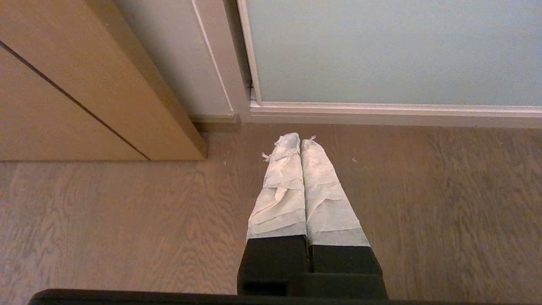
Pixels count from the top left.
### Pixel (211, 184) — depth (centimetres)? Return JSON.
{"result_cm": 76.3}

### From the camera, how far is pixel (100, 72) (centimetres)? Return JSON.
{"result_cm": 41.5}

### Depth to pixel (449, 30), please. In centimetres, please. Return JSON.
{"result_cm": 51.3}

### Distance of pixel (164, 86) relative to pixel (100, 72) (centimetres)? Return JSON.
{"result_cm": 10.6}

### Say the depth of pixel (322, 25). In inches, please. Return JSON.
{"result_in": 20.1}

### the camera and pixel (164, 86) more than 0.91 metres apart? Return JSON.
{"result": false}

